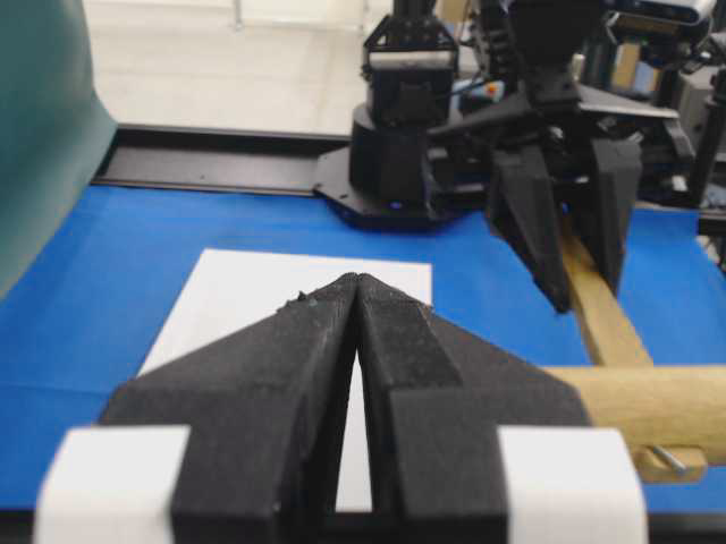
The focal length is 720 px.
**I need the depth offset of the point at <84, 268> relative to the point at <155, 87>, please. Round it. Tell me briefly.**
Looks like -255 cm.

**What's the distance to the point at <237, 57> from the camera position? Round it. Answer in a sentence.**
The camera is 366 cm from the point at <237, 57>.

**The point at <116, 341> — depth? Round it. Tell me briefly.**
Close to 12 cm.

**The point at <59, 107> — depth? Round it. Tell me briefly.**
77 cm or so.

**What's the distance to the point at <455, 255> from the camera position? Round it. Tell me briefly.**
Close to 72 cm.

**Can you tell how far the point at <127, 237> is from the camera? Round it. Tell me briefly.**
Maybe 73 cm.

